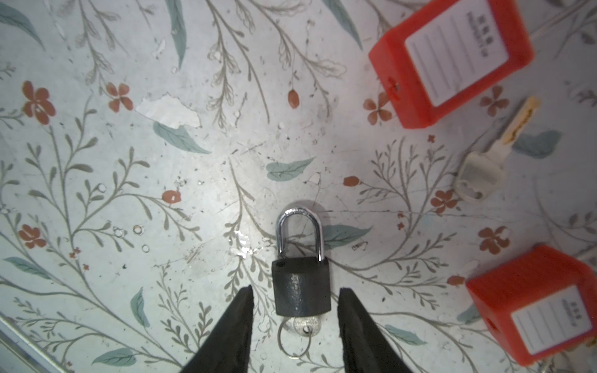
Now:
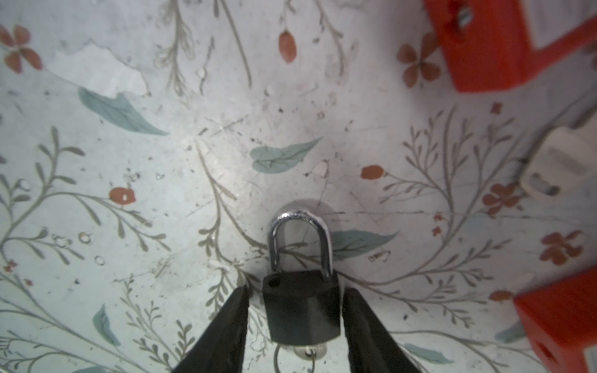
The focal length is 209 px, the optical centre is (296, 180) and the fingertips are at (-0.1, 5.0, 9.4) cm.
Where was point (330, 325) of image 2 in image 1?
[324, 301]
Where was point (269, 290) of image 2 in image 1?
[276, 269]
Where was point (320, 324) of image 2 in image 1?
[316, 299]
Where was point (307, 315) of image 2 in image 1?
[306, 290]
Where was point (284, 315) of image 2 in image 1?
[287, 289]
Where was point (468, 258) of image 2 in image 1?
[426, 248]
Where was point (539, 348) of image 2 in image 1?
[489, 324]
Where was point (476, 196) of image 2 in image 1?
[426, 199]
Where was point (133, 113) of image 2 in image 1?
[188, 138]
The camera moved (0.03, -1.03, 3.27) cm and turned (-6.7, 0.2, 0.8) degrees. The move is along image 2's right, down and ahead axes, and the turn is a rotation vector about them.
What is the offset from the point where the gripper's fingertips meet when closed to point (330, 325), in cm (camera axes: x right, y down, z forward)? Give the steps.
Match in image 1: (324, 301)
Lens distortion: small
With the camera's turn undone = (324, 301) rotated by (6.7, -0.2, -0.8) degrees = (323, 270)
Disparity in y = 270 − 325 = -55 px
Pixels from centre = 270 − 180 = 90 px
Depth = (focal length × move down − pixels from centre × move ahead) ÷ disparity = (209 × (-1.03) − 90 × 3.27) ÷ (-55) = (-215.27 − 294.3) ÷ (-55) = -509.57 ÷ (-55) = 9.3 cm
Right of the camera ≈ 1.5 cm
Down from the camera ≈ 6.0 cm
From the fingertips = (right, down, depth) − fingertips = (1.5, 6.0, 9.3) − (-0.1, 5.0, 9.4) = (1.6, 1.0, -0.1) cm
Between the fingers? yes
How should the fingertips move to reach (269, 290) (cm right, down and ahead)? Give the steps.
Match in image 1: (276, 269)
Lens distortion: small
With the camera's turn undone = (276, 269) rotated by (6.7, -0.2, -0.8) degrees = (277, 242)
Disparity in y = 242 − 290 = -48 px
Pixels from centre = 242 − 180 = 62 px
Depth = (focal length × move down − pixels from centre × move ahead) ÷ disparity = (209 × (-1.03) − 62 × 3.27) ÷ (-48) = (-215.27 − 202.74) ÷ (-48) = -418.01 ÷ (-48) = 8.7 cm
Right of the camera ≈ -1.1 cm
Down from the camera ≈ 4.3 cm
From the fingertips = (right, down, depth) − fingertips = (-1.1, 4.3, 8.7) − (-0.1, 5.0, 9.4) = (-1.0, -0.7, -0.7) cm
Between the fingers? yes
